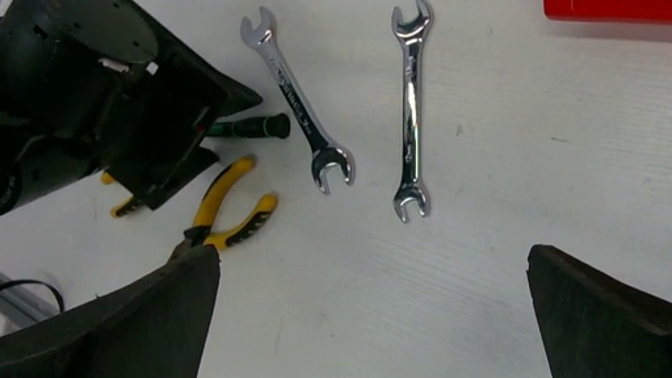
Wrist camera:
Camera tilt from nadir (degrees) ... 35 deg
